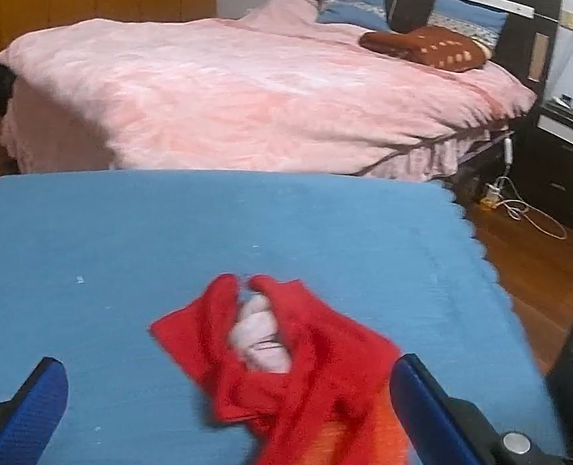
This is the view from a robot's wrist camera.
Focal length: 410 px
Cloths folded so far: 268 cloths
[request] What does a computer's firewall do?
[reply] A firewall monitors network traffic and blocks connections that its rules don't allow.
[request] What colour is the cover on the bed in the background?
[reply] The cover on the bed is pink.
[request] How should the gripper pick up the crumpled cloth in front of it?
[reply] Pinch a raised fold of the cloth and lift slowly so that anything tucked inside doesn't fall out.
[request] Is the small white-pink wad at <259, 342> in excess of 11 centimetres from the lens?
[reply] Yes
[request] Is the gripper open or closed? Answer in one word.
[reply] Open
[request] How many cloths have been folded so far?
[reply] So far, 268 cloths have been folded.
